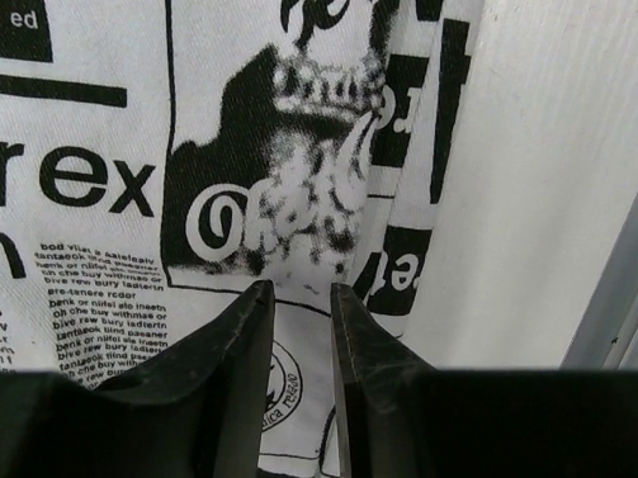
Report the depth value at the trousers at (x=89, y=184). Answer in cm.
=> About 14.4 centimeters.
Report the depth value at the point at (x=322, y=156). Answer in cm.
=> About 14.5 centimeters.
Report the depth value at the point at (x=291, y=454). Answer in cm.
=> About 19.9 centimeters.
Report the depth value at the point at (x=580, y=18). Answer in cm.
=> About 14.0 centimeters.
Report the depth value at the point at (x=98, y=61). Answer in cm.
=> About 13.2 centimeters.
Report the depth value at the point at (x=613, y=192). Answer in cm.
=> About 16.1 centimeters.
